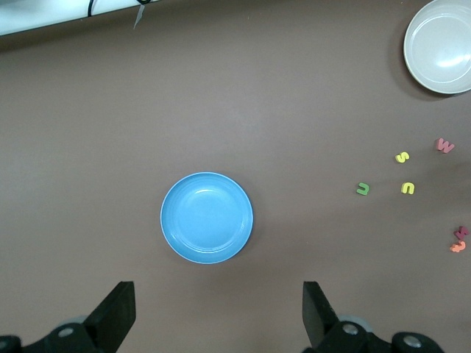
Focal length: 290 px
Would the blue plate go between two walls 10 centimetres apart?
nope
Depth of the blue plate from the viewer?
62.3 centimetres
